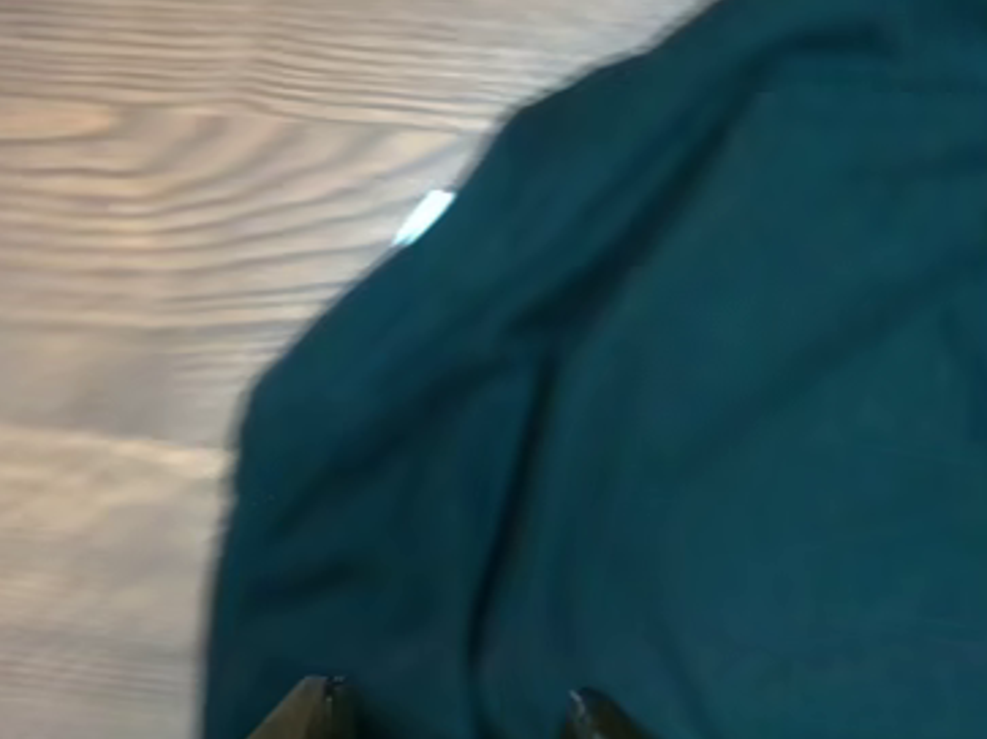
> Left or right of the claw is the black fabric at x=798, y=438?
From what I can see, right.
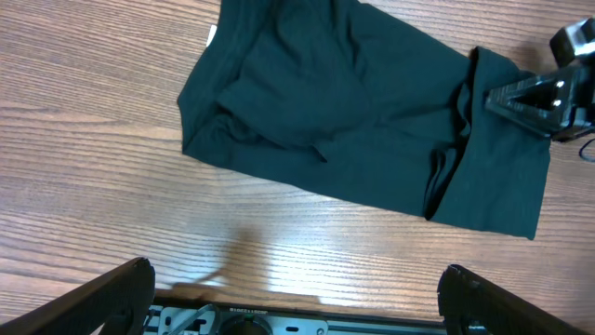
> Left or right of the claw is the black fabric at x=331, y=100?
From what I can see, right.
